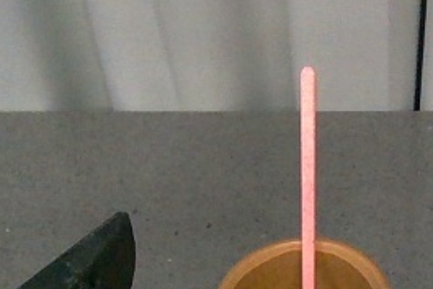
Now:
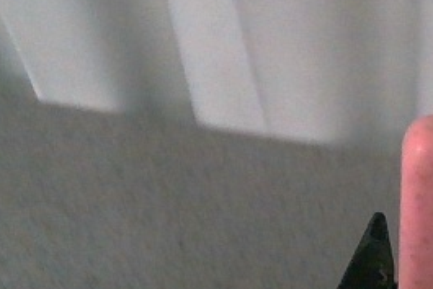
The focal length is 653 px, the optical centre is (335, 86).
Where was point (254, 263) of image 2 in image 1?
[181, 184]
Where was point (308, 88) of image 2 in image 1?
[209, 67]
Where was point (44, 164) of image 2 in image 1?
out of view
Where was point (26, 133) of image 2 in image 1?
out of view
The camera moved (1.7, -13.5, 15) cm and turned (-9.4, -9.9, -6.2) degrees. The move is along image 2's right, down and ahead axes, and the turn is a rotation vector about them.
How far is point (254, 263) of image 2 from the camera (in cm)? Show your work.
Match in image 1: (181, 184)
Lens distortion: small
Corrected for the turn = (181, 184) rotated by (9.4, 9.9, 6.2) degrees = (294, 64)
Shift in y = 64 − 263 = -199 px
Pixels from centre = 64 − 86 = -22 px
Depth = (focal length × move down − pixels from centre × move ahead) / shift = (653 × (-13.5) − (-22) × 15) / (-199) = (-8815.5 − (-330)) / (-199) = -8485.5 / (-199) = 42.6 cm
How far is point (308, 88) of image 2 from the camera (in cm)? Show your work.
Match in image 1: (209, 67)
Lens distortion: small
Corrected for the turn = (209, 67) rotated by (9.4, 9.9, 6.2) degrees = (331, -48)
Shift in y = -48 − 88 = -136 px
Pixels from centre = -48 − 86 = -134 px
Depth = (focal length × move down − pixels from centre × move ahead) / shift = (653 × (-13.5) − (-134) × 15) / (-136) = (-8815.5 − (-2010)) / (-136) = -6805.5 / (-136) = 50.0 cm
